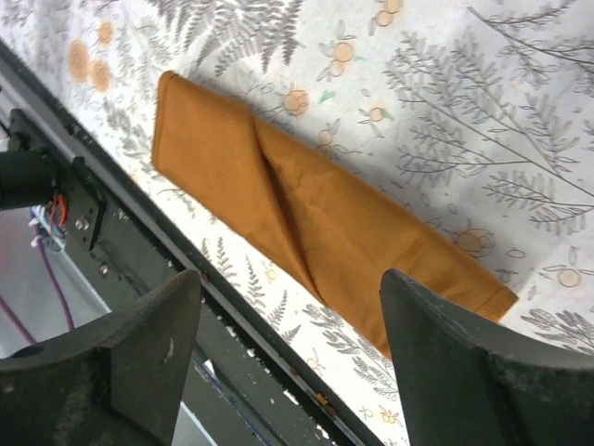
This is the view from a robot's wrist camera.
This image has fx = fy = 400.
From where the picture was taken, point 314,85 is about 0.256 meters away.
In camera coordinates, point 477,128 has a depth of 0.209 meters.
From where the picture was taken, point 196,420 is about 0.393 meters away.
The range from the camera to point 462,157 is 0.215 meters.
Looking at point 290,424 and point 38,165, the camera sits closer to point 290,424.
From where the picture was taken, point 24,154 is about 0.424 meters away.
